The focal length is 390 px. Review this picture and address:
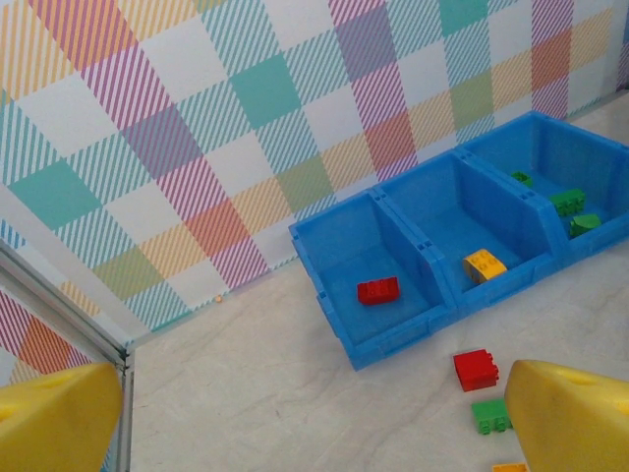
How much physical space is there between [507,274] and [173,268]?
54.0 cm

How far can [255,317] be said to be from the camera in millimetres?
669

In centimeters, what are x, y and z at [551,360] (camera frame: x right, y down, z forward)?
(28.8, 14.6, 45.3)

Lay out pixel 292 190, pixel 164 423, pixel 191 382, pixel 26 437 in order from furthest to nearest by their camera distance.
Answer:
pixel 292 190 > pixel 191 382 > pixel 164 423 > pixel 26 437

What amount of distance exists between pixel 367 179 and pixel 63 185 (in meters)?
0.501

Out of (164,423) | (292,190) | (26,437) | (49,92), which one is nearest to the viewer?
(26,437)

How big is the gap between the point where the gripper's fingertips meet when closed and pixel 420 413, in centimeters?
42.9

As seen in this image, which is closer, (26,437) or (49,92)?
(26,437)

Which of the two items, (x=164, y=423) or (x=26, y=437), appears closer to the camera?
(x=26, y=437)

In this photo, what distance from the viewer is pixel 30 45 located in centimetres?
46.5

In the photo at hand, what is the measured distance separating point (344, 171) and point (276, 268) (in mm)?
228

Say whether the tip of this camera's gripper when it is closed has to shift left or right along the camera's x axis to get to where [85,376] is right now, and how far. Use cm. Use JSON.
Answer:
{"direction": "left", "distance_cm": 4.8}

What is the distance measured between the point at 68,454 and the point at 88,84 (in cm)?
55.3

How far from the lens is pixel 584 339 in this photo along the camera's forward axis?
1.502ft

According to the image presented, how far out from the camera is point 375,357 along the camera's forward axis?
0.502 metres

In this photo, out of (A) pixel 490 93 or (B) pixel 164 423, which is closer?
(B) pixel 164 423

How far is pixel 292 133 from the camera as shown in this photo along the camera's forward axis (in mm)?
636

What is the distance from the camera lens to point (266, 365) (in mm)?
587

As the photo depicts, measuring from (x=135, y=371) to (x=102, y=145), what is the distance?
1.263 feet

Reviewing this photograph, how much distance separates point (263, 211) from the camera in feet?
2.282

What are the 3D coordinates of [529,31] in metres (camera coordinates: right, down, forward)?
(0.393, -0.366, 0.681)

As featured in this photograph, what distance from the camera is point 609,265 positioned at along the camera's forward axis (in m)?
0.515

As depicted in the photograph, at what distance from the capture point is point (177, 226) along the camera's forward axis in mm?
656

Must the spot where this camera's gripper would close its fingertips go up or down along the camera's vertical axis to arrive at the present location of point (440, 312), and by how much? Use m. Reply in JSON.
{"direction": "down", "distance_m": 0.059}

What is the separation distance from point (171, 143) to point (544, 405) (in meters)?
0.592

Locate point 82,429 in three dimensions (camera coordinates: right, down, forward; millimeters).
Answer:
(-47, 40, 79)

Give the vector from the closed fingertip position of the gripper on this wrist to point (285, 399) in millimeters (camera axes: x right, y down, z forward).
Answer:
(-33, 190, 441)
